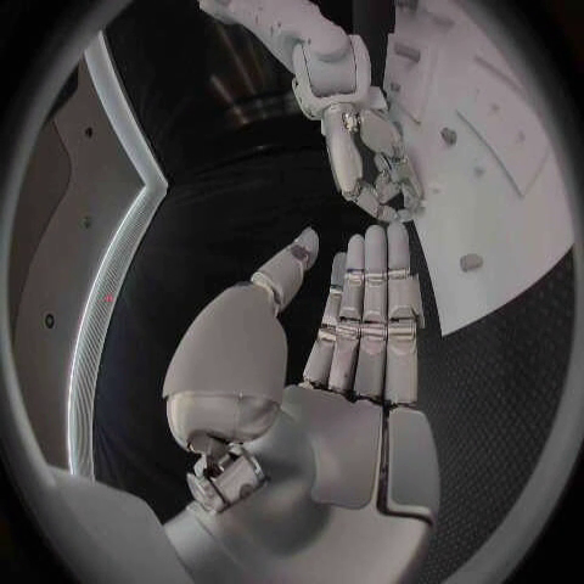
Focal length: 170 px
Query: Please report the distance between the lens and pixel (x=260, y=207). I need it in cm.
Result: about 103.4 cm
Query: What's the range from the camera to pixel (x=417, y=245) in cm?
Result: about 24.4 cm
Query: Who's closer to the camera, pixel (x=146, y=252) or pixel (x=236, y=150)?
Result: pixel (x=146, y=252)
